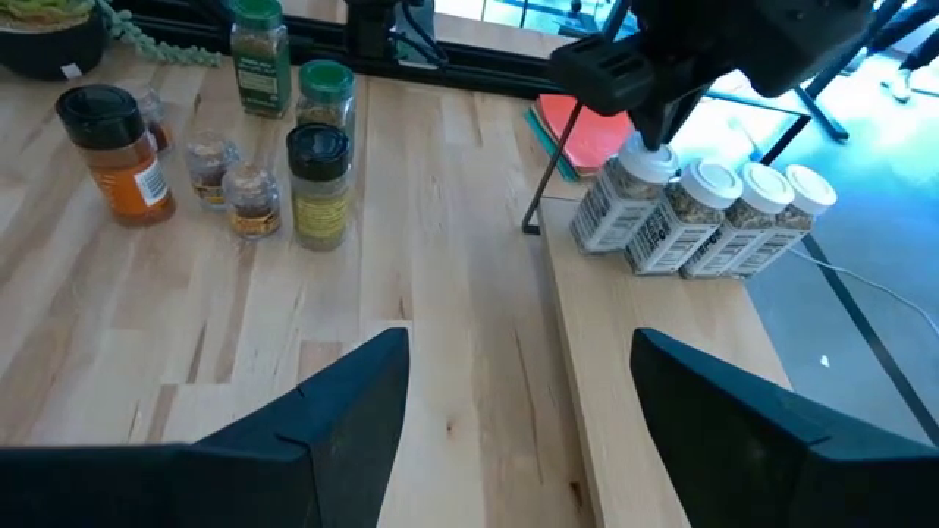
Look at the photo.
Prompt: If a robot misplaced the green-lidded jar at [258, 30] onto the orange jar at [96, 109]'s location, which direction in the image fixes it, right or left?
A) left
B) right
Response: B

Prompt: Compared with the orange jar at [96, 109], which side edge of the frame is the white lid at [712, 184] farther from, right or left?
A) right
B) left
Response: B

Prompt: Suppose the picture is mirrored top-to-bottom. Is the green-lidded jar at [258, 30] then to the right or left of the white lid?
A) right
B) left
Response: B

